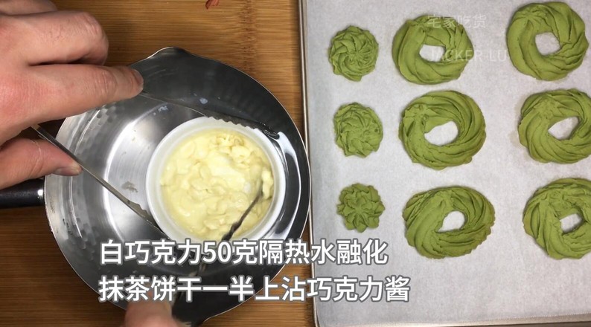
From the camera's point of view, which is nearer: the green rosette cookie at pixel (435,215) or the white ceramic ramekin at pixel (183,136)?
That's the white ceramic ramekin.
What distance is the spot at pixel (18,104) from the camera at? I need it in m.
Roughly 0.289m from the viewpoint.
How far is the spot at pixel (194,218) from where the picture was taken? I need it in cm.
Close to 39.9cm.
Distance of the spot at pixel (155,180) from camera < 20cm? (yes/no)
No
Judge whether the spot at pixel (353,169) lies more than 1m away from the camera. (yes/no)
No
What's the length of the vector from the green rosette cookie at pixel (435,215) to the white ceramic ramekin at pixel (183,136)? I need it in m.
Just about 0.191m.
